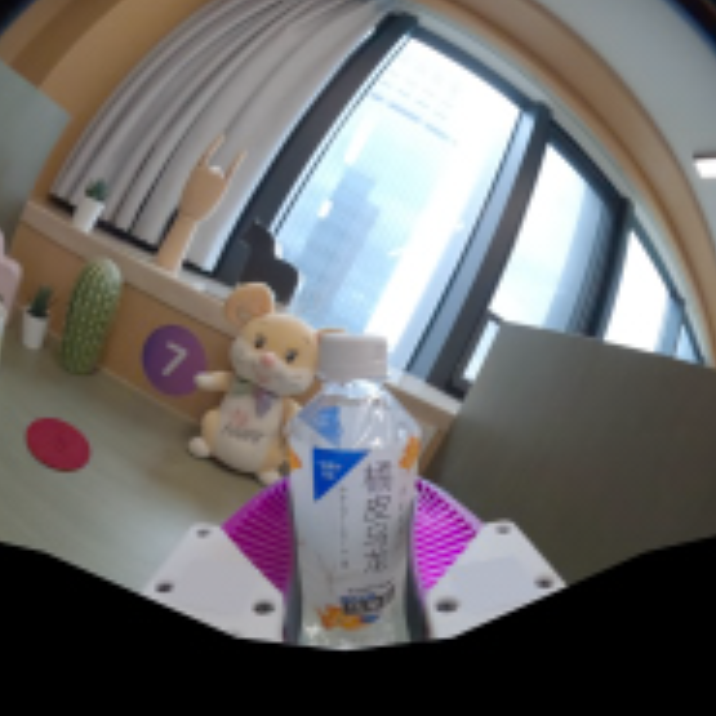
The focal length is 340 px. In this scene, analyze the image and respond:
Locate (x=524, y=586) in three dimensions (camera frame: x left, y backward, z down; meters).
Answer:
(-0.045, -0.066, 0.062)

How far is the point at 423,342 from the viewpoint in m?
1.277

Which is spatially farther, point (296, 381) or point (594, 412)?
point (296, 381)

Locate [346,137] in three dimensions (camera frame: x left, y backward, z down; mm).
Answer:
(35, -1030, -790)

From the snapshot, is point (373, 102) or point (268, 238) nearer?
point (268, 238)

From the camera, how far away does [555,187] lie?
122.7 centimetres

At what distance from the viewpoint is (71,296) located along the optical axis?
36.5 centimetres

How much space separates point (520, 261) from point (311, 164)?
0.899m

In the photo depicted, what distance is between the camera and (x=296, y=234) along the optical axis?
1080 millimetres

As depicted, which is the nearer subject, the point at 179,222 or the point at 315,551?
the point at 315,551

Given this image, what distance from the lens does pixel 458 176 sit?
1.189 meters

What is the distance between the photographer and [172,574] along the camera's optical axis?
0.225ft

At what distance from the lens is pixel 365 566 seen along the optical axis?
0.371 feet

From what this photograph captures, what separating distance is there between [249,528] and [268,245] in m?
0.535

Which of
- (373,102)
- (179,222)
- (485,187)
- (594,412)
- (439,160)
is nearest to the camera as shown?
(594,412)

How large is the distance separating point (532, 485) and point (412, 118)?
4.284 ft

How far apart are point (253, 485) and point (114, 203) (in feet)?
2.504

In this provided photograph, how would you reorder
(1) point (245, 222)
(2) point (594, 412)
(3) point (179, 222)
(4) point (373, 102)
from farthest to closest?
(4) point (373, 102)
(1) point (245, 222)
(3) point (179, 222)
(2) point (594, 412)

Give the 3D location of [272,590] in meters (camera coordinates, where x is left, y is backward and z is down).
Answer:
(0.022, -0.072, 0.062)

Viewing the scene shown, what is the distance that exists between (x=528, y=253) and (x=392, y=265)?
0.599 m

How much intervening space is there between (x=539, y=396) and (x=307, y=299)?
2.881 ft

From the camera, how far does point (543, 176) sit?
3.920ft

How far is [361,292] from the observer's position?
119.9 cm
